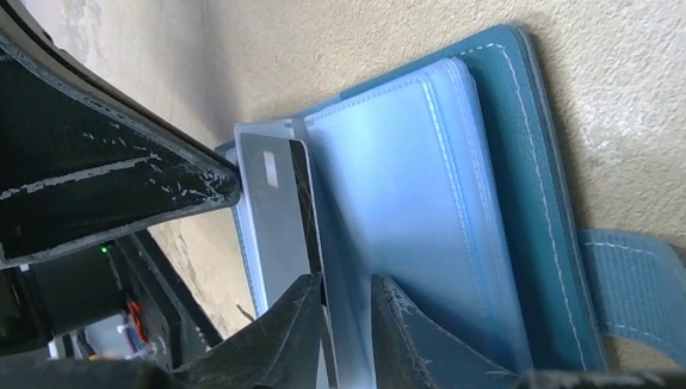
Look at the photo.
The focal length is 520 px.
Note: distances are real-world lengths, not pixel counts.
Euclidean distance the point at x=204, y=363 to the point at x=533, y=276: 6.6 cm
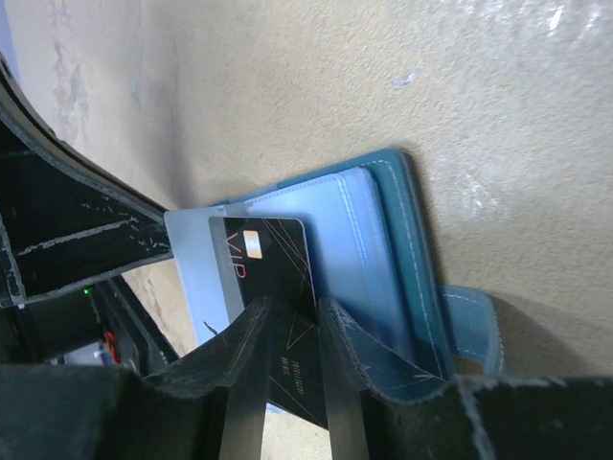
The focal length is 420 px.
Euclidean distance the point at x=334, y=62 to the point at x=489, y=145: 5.5 cm
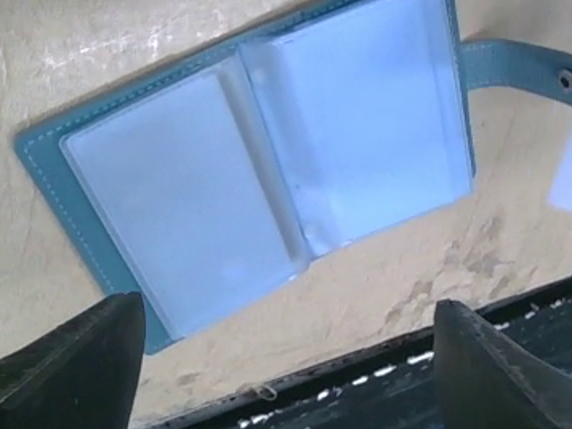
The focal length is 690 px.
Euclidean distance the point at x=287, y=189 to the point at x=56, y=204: 8.0 cm
